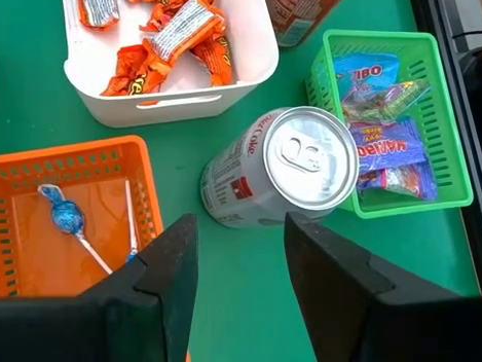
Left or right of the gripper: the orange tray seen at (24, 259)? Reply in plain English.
To center on the orange tray seen at (24, 259), the arm must translate left.
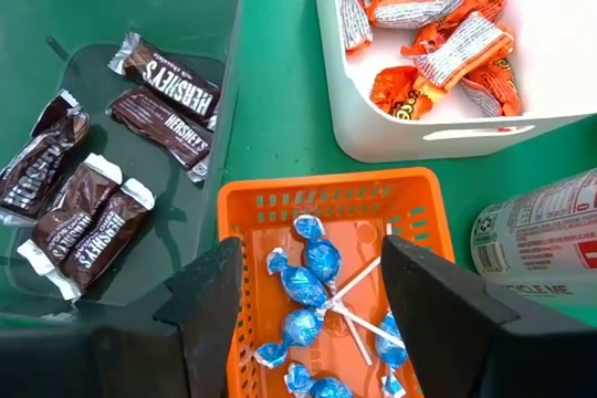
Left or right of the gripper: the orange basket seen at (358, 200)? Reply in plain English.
To center on the orange basket seen at (358, 200), the arm must translate right.
